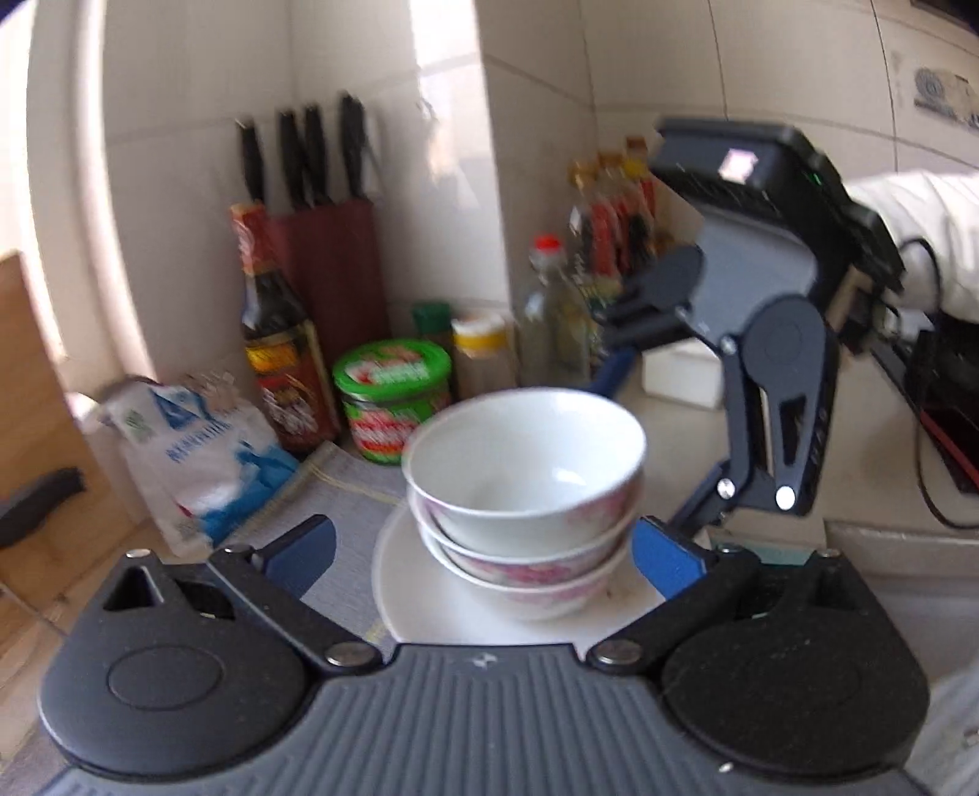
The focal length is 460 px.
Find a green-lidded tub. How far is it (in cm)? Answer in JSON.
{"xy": [392, 385], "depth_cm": 35.8}
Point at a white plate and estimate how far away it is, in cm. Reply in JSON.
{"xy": [423, 604], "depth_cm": 22.1}
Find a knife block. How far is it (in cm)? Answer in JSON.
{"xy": [328, 250], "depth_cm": 39.3}
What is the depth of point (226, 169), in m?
0.365
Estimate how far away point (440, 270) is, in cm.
46.0
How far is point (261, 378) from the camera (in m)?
0.365
